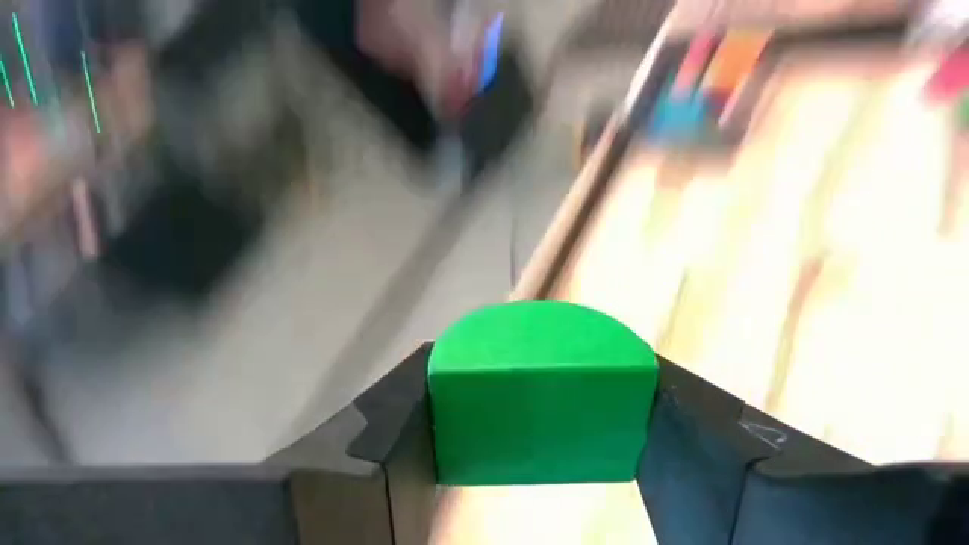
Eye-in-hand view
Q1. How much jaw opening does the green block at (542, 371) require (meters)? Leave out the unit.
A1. 0.038

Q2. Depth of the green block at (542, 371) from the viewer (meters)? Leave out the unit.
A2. 0.081

